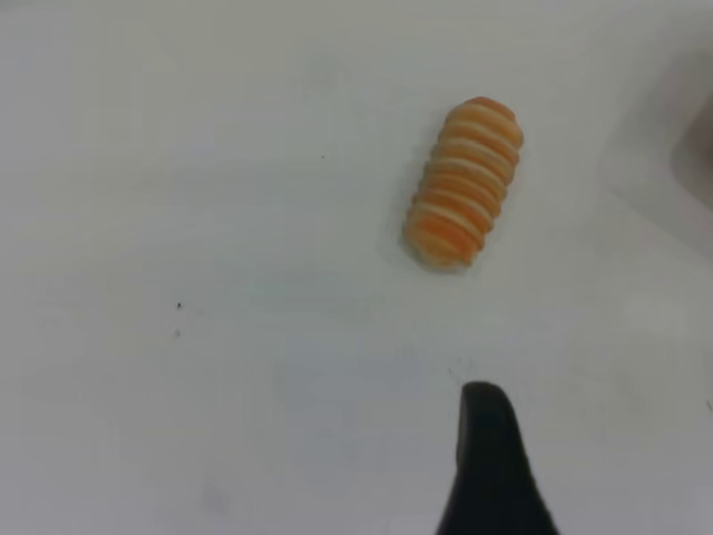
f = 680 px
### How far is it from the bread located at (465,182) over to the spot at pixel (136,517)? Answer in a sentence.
The distance is about 30.9 cm.

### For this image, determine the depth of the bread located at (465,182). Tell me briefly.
About 49.1 cm.

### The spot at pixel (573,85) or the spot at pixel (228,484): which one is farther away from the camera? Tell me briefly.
Farther: the spot at pixel (573,85)

